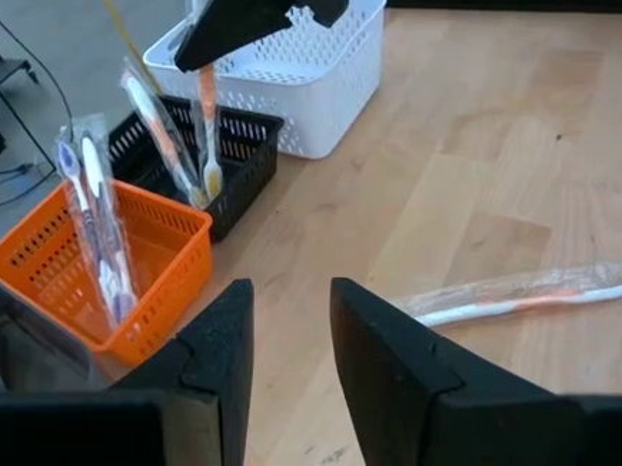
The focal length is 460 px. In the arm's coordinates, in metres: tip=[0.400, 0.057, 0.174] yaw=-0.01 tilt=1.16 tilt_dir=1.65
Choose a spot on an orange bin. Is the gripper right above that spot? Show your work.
Orange bin: pixel (33, 260)
Spot straight below the gripper: below the image
Gap right in the image ≈ -0.214 m
Gap up in the image ≈ 0.170 m
Image right, in the arm's axes = (cos(yaw), sin(yaw)) = (cos(-0.01), sin(-0.01)) = (1.000, -0.010)
Image up, in the arm's axes = (-sin(yaw), cos(yaw)) = (0.010, 1.000)
Move = gap right × image right + gap up × image up = -0.214 × (1.000, -0.010) + 0.170 × (0.010, 1.000) = (-0.212, 0.172) m
Goal = tip + move = (0.400, 0.057) + (-0.212, 0.172) = (0.188, 0.229) m
Length of the move = √((-0.212)² + 0.172²) = 0.273 m
Lined up (within 0.02 m)? 0.273 ≥ 0.02, so no
